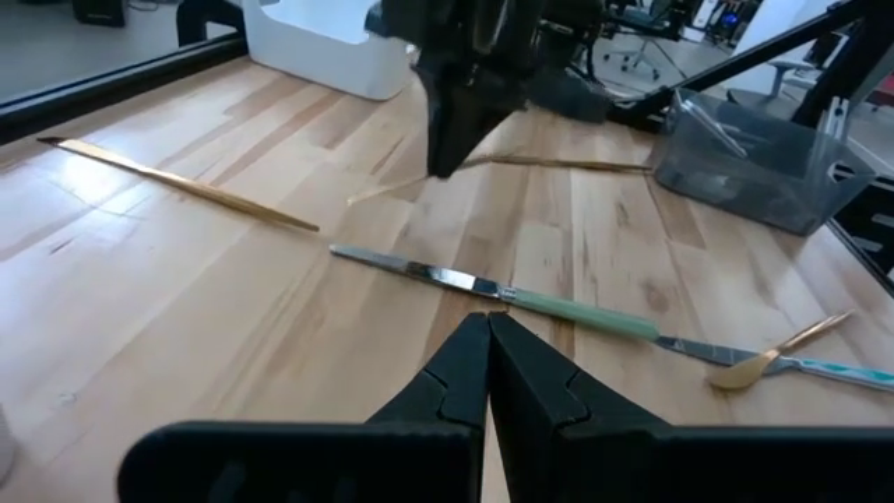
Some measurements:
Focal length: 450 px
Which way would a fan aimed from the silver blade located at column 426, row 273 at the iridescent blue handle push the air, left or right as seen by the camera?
Right.

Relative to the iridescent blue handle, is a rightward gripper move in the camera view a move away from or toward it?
Toward.

